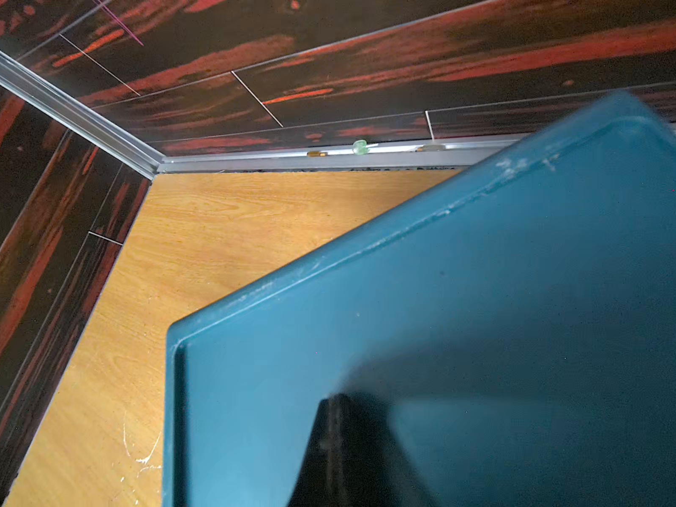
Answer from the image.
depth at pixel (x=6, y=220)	493 mm
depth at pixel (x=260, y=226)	444 mm
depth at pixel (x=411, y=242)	100 mm
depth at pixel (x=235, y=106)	421 mm
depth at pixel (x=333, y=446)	72 mm
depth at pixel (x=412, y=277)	97 mm
